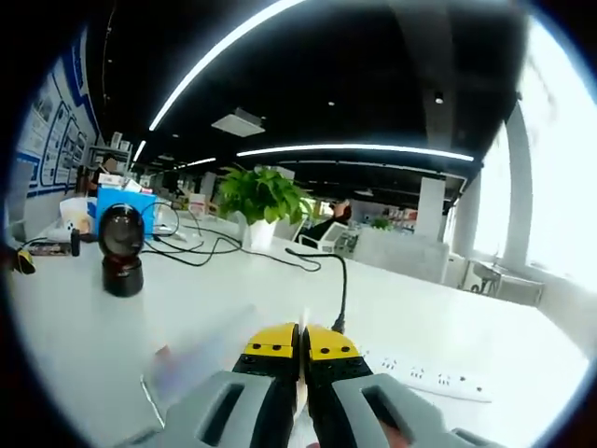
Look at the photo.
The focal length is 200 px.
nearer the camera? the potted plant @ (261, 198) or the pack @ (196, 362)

pack

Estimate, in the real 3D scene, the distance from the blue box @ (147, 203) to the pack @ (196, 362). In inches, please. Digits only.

21.9

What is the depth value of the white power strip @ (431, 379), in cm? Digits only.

16.0

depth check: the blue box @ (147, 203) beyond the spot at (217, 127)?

No.

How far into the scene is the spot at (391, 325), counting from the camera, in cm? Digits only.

31.0

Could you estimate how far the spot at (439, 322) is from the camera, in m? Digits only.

0.322

